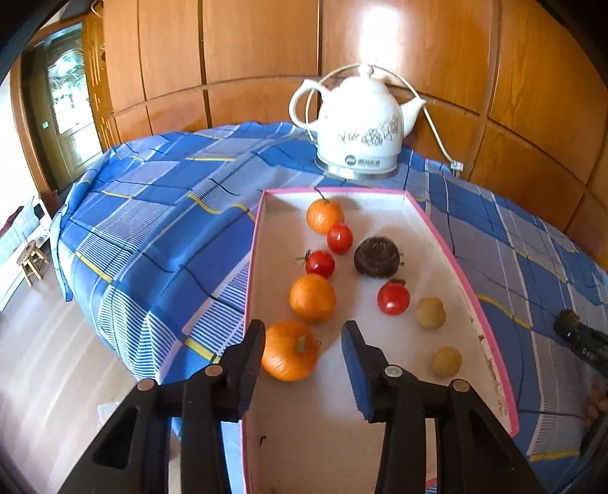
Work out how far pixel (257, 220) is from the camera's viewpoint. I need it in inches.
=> approx. 9.0 in
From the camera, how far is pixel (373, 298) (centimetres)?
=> approx. 19.6 cm
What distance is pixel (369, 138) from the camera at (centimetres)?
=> approx. 30.2 cm
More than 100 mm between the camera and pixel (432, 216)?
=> yes
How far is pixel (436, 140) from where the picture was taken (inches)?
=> approx. 16.1 in
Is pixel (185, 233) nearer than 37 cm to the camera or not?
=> yes
